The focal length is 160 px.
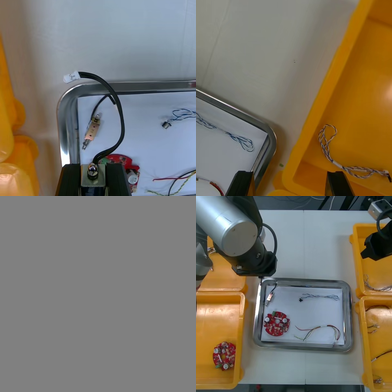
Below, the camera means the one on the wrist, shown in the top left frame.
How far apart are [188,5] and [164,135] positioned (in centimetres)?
19.1

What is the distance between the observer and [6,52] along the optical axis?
0.642ft

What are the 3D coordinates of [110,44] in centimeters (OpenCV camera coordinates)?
(1.7, -7.0, 20.9)

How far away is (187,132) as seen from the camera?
270 millimetres

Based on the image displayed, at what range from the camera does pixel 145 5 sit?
0.650 ft

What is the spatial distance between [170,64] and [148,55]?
0.037 meters

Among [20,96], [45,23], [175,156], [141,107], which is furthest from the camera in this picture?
[175,156]

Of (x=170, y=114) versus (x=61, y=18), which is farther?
(x=170, y=114)

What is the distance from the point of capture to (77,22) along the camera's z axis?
195 millimetres

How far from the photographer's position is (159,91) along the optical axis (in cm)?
23.7

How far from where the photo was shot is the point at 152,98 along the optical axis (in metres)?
0.240

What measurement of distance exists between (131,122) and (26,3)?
0.697 ft

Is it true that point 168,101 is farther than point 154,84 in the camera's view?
Yes

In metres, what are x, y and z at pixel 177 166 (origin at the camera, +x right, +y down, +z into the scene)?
(0.142, 0.122, 0.291)

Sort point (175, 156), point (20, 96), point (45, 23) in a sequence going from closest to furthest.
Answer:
point (45, 23), point (20, 96), point (175, 156)

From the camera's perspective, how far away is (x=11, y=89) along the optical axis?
21.0 centimetres

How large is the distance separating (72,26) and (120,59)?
75mm

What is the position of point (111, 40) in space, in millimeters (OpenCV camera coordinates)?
(18, -75, 207)

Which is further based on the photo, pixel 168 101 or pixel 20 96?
pixel 168 101

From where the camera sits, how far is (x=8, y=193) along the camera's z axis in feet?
0.860

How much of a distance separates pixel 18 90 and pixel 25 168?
99 mm

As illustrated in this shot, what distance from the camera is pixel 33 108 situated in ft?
0.734

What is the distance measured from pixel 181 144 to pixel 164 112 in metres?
0.074
